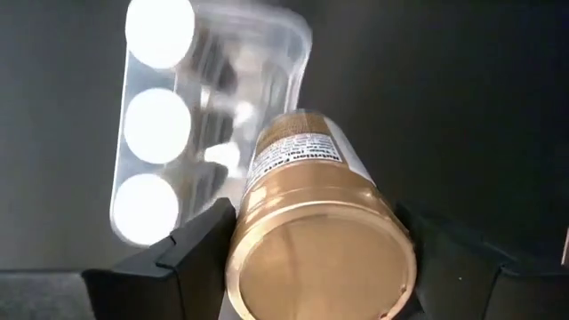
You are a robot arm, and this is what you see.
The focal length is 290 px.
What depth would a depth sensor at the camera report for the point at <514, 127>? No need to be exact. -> 13 in
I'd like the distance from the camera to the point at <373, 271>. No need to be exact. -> 3 in
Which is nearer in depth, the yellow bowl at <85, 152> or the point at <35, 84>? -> I'd need a view that shows the yellow bowl, and this one doesn't.
